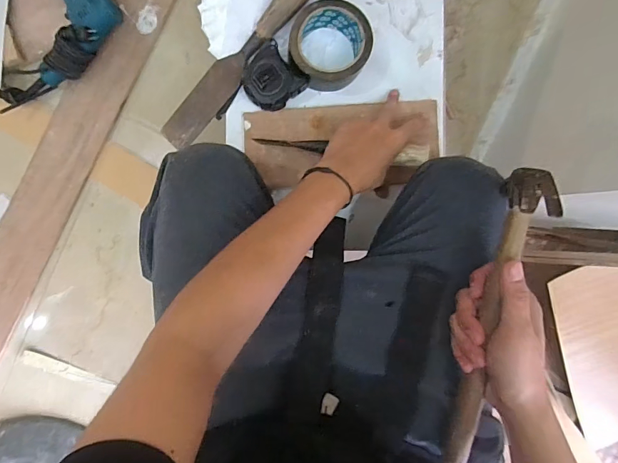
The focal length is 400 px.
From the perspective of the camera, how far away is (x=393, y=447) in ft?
1.337

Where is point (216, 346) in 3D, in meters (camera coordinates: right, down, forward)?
(-0.066, 0.081, 0.279)

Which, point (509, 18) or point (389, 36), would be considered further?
point (509, 18)

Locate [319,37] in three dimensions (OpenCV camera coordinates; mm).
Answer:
(12, -258, 521)

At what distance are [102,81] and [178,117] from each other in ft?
0.938

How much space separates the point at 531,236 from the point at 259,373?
0.628 metres

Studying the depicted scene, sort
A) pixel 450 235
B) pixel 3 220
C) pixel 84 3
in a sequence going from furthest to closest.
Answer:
pixel 3 220 → pixel 84 3 → pixel 450 235

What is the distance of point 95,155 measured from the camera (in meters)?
0.700

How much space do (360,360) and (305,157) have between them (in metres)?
0.252

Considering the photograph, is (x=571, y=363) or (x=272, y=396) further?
(x=571, y=363)

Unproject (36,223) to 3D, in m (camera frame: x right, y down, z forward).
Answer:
(-0.512, -0.014, 0.696)

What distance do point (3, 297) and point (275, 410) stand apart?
24.42 inches

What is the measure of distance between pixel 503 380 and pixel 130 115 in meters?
0.682

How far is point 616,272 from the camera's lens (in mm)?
579

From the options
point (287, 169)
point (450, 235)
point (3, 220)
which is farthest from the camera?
point (3, 220)

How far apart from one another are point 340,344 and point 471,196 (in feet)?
0.622

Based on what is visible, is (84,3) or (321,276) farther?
(84,3)

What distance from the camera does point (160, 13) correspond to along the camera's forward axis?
0.686 m

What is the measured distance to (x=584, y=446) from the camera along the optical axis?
775 mm

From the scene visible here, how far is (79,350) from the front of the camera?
2.346ft

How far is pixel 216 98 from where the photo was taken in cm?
52.1

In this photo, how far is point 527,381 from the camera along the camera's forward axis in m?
0.337

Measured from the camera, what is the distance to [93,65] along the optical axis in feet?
2.242
